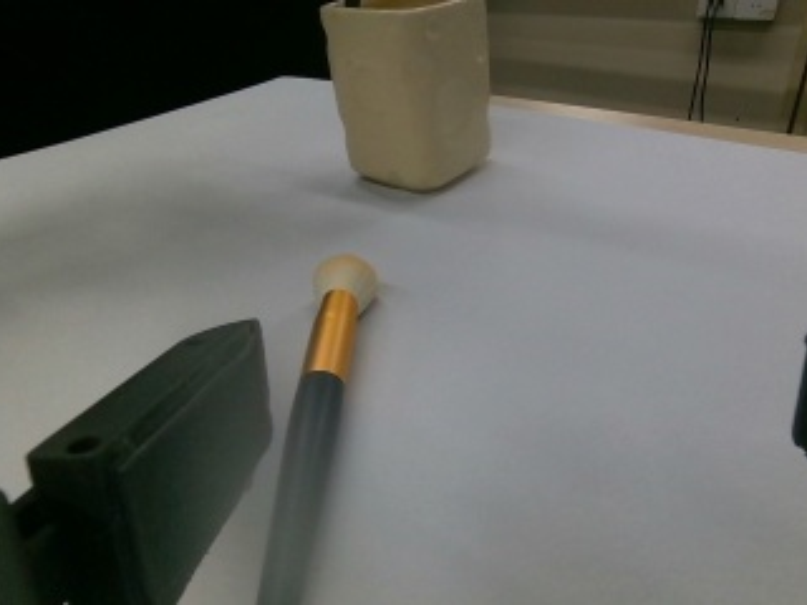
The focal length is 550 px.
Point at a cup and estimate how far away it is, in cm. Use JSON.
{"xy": [409, 44], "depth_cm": 30.0}
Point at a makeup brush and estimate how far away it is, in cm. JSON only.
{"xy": [346, 278], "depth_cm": 23.8}
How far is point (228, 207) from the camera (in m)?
0.36
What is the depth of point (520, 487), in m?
0.17
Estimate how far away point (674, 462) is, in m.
0.18
